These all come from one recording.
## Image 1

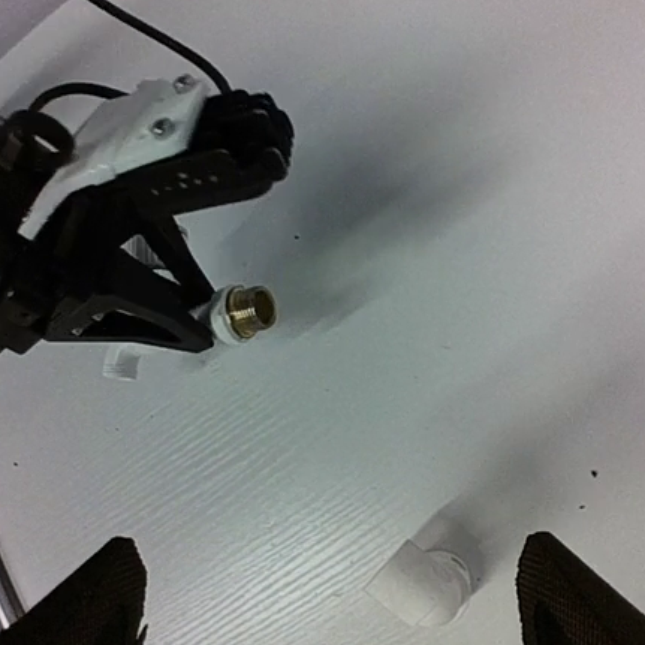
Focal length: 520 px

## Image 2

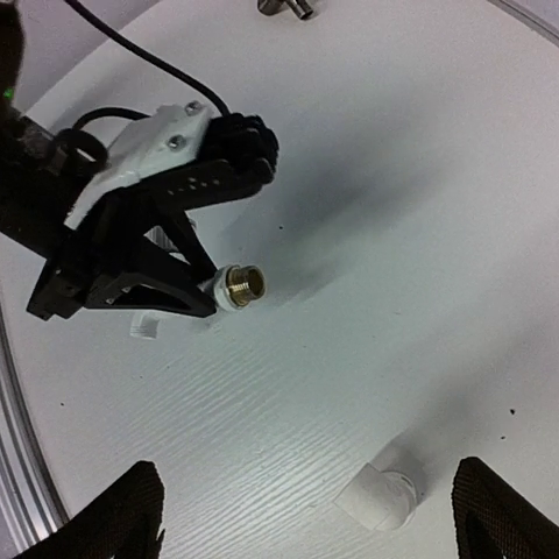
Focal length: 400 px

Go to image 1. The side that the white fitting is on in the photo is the right.
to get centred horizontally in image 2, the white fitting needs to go left.
